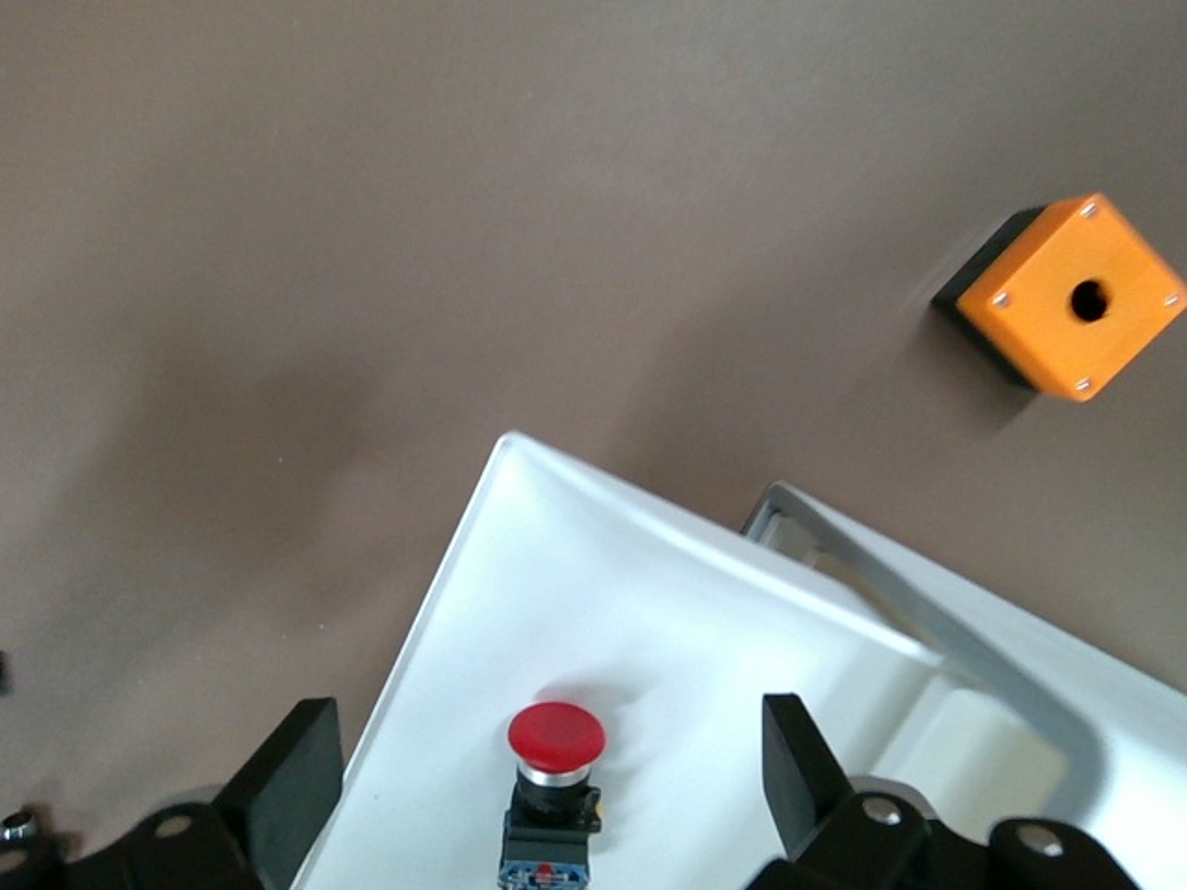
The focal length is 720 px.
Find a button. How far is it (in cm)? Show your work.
Location: (551, 764)
Edges: (509, 737), (605, 737)
Apparent size = 605 − 509 = 96 px
Physical size ≈ 3.8 cm
Distance = focal length × physical size / apparent size = 720 × 3.8 / 96 = 28.5 cm
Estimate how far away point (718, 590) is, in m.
0.28
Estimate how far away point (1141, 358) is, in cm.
42.5
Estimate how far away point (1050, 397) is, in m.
0.43
